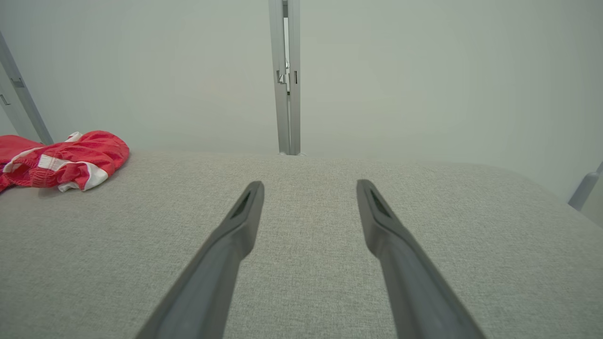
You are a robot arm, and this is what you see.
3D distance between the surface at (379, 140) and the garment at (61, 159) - 74.6 cm
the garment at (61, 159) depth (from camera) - 35.2 cm
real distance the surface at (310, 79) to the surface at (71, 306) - 66.7 cm
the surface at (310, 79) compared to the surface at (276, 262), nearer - The surface at (276, 262)
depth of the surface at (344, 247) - 25.7 cm
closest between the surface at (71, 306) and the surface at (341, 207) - The surface at (71, 306)
